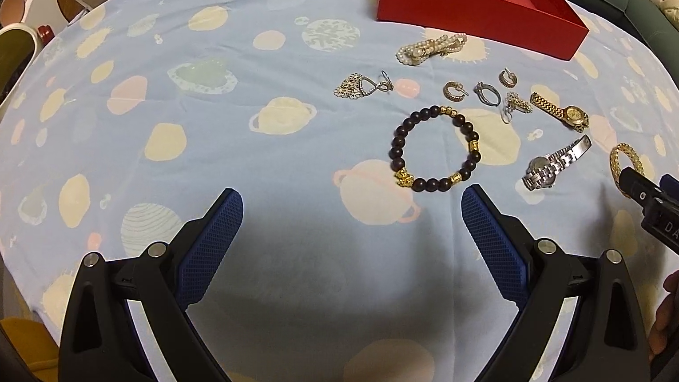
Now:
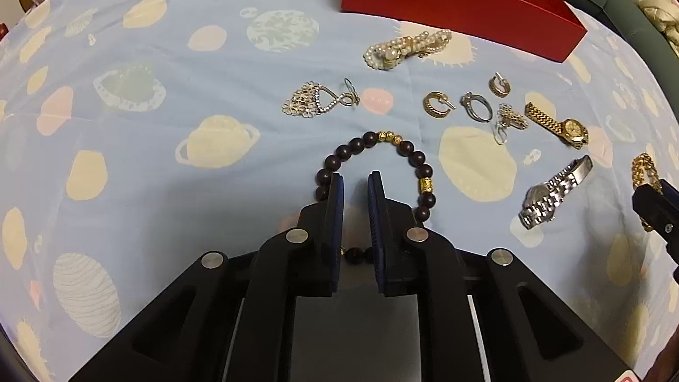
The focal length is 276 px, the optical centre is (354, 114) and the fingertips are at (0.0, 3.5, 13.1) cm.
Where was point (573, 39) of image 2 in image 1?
[578, 40]
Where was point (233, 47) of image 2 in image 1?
[292, 47]
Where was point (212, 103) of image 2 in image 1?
[277, 88]
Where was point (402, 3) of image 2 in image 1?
[427, 13]
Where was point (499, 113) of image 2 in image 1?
[506, 100]
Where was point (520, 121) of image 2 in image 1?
[524, 106]
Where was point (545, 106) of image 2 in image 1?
[549, 96]
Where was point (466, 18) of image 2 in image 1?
[480, 24]
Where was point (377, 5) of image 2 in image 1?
[406, 15]
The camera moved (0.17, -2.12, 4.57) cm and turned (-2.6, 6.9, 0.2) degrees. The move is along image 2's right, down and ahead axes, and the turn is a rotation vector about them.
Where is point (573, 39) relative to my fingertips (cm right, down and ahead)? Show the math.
Same point in image 1: (578, 40)
Lens distortion: too large to triangulate
Estimated depth ≈ 19.9 cm
Right of the camera ≈ 21.5 cm
Down from the camera ≈ -7.4 cm
Offset = (right, down, depth) − fingertips = (21.5, -7.4, 19.9) − (0.0, 3.5, 13.1) = (21.5, -10.9, 6.8) cm
Would closing now pinch that exact spot? no
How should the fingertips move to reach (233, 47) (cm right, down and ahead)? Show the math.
Same point in image 1: (292, 47)
Lens distortion: too large to triangulate
Estimated depth ≈ 16.8 cm
Right of the camera ≈ -8.0 cm
Down from the camera ≈ -4.5 cm
Offset = (right, down, depth) − fingertips = (-8.0, -4.5, 16.8) − (0.0, 3.5, 13.1) = (-8.0, -8.0, 3.7) cm
Would closing now pinch that exact spot? no
